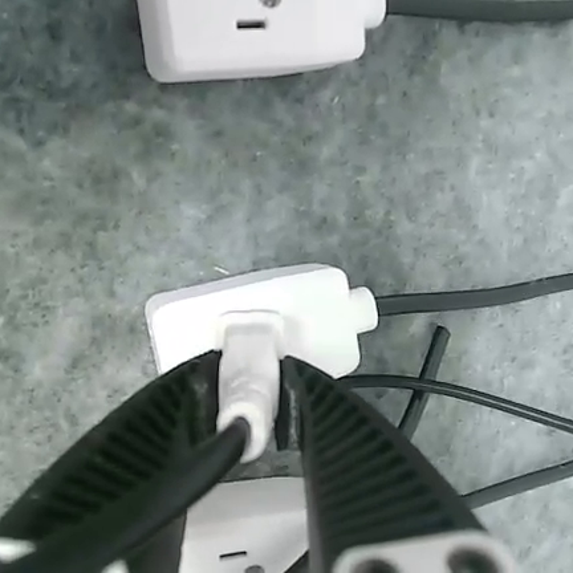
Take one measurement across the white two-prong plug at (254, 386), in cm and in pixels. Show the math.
True size ≈ 1.1 cm
Edges: (219, 383), (277, 389)
Size in pixels = √((277 − 219)² + (389 − 383)²) = 58 px
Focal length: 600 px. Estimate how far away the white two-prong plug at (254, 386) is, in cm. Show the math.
Distance from the camera = focal length × true size ÷ size in pixels = 600 × 1.1 ÷ 58 = 11.4 cm
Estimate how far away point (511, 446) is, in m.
0.189
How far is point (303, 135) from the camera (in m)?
0.150
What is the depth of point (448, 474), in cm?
18.5
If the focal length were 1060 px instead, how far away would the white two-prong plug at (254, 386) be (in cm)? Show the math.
Distance from the camera = focal length × true size ÷ size in pixels = 1060 × 1.1 ÷ 58 = 20.1 cm
